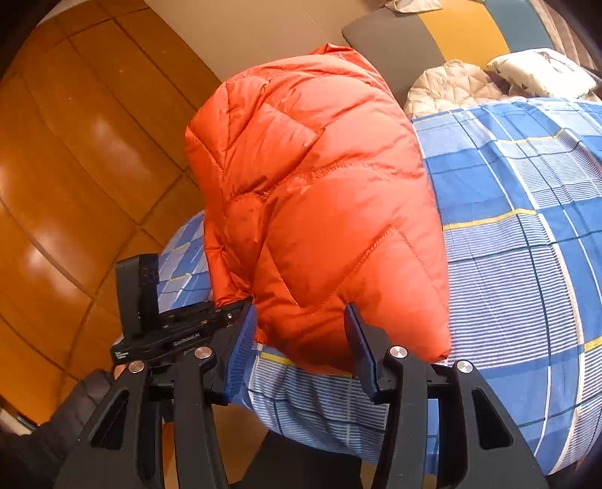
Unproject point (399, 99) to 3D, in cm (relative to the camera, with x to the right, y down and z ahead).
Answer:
(43.5, -67.2, 80.1)

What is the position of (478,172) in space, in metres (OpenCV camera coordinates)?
(0.239, -0.109, 0.235)

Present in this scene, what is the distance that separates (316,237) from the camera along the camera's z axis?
0.458 feet

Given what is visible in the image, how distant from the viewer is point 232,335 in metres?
0.090

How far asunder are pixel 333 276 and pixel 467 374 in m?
0.090

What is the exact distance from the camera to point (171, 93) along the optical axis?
991 millimetres

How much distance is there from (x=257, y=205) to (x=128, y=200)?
1.049m

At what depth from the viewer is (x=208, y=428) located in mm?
46

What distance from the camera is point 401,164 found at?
14.6 cm

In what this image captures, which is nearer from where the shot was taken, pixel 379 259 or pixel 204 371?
pixel 204 371

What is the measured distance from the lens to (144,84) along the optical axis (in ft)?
2.753

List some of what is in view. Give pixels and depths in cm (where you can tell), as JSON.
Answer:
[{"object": "cream quilted garment", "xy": [448, 90], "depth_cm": 55.8}, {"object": "white pillow", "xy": [542, 72]}, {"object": "checked sheet", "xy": [527, 226]}]

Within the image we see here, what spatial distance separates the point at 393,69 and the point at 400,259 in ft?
3.454

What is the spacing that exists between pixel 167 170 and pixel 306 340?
122.1 centimetres

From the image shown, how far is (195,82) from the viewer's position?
3.666 feet

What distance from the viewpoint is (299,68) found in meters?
0.175

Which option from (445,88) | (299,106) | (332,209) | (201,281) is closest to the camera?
(332,209)

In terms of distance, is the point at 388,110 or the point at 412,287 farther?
the point at 388,110
